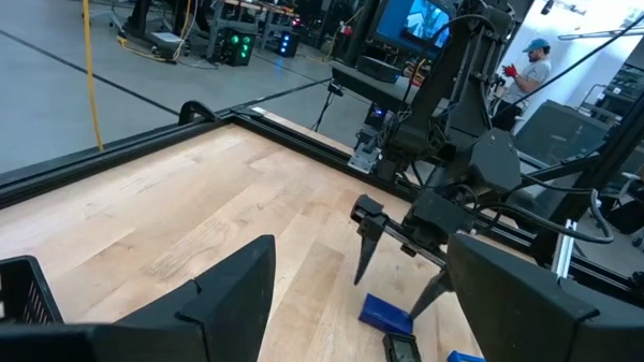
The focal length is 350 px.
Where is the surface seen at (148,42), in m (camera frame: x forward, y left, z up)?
(3.814, 1.889, 1.509)

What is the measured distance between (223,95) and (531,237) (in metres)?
3.297

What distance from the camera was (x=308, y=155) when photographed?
2.498ft

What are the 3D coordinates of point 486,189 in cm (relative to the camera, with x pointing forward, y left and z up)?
(37.9, -18.1, -0.9)

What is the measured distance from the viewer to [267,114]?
2.871 feet

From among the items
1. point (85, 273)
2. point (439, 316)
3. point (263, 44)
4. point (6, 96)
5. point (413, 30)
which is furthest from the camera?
point (263, 44)

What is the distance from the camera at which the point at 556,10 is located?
429.8 centimetres

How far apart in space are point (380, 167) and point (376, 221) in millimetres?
336

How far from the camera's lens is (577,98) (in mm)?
4137

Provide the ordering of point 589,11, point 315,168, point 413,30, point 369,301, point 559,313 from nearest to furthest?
point 559,313, point 369,301, point 315,168, point 413,30, point 589,11

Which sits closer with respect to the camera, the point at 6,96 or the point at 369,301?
the point at 369,301

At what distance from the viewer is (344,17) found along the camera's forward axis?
17.789 feet

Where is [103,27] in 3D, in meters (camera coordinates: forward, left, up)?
(4.088, 2.551, 1.793)

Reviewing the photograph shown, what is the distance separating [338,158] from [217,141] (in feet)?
0.859

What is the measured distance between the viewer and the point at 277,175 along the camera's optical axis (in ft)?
2.082

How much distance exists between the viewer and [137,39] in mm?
3836

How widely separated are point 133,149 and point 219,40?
14.424 feet

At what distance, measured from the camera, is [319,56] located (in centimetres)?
569.4

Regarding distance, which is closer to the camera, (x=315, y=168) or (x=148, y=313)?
(x=148, y=313)

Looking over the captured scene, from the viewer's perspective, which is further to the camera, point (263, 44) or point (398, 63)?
point (263, 44)

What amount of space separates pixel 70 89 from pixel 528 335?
3.150 meters

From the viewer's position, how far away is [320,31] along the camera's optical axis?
17.894 ft

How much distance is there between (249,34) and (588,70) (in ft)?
13.851
